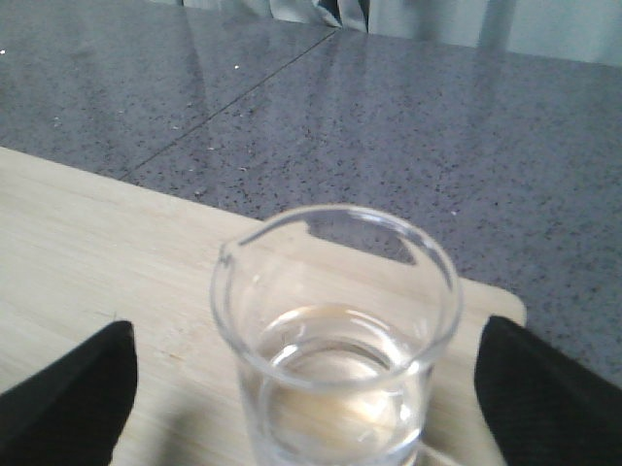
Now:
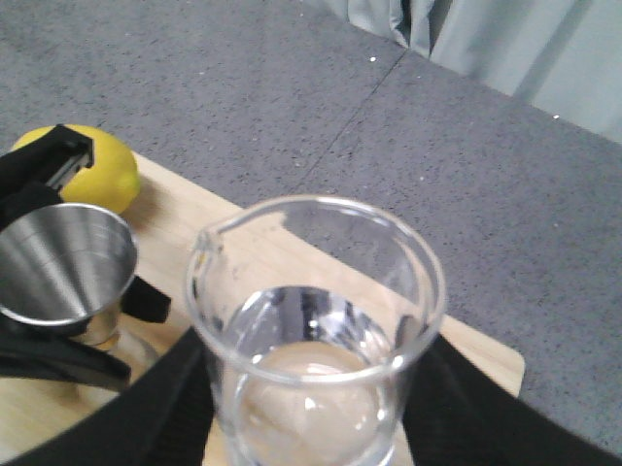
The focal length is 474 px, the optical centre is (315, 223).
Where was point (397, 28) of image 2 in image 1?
[319, 4]
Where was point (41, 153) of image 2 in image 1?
moved
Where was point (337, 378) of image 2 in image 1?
moved
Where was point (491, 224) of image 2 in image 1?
[454, 156]
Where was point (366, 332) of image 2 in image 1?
moved
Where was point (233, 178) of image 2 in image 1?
[77, 147]
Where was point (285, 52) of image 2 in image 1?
[188, 44]
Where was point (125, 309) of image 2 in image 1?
moved
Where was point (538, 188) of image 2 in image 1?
[522, 115]
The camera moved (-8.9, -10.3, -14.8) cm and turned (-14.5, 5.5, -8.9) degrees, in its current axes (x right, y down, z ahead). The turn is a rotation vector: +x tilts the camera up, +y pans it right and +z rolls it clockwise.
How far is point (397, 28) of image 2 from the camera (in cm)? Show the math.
Same point in image 1: (319, 4)
Lens distortion: small
With the camera's turn undone = (319, 4) rotated by (14.5, -5.5, 8.9) degrees = (320, -164)
Shift in y = -164 − 28 = -192 px
Pixels from centre = -164 − 223 = -387 px
Depth = (focal length × move down − pixels from centre × move ahead) ÷ shift = (474 × (-10.3) − (-387) × (-14.8)) ÷ (-192) = (-4882.2 − 5727.6) ÷ (-192) = -10609.8 ÷ (-192) = 55.3 cm
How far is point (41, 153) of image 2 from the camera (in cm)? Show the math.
Same point in image 1: it moved, so can't triangulate
Depth by eye ≈ 21.6 cm
